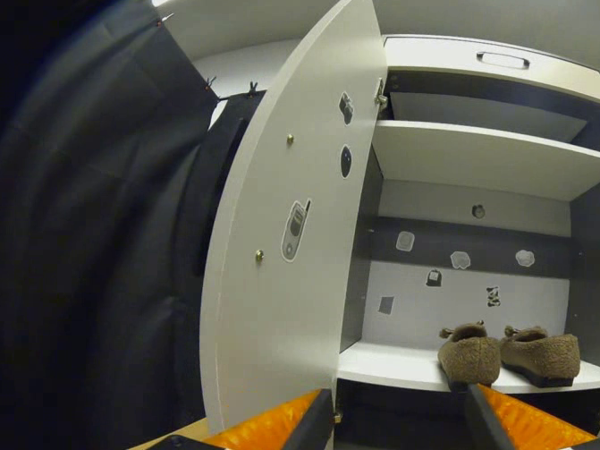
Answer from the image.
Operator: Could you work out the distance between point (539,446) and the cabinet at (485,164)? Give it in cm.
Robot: The distance is about 58.6 cm.
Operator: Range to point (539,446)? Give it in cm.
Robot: Around 4.2 cm.
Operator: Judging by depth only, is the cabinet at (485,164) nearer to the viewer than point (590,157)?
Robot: nope
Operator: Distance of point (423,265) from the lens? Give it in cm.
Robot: Looks like 61.8 cm.
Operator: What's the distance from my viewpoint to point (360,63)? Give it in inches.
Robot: It's about 13.8 in away.
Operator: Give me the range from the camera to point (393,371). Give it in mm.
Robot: Close to 360 mm.
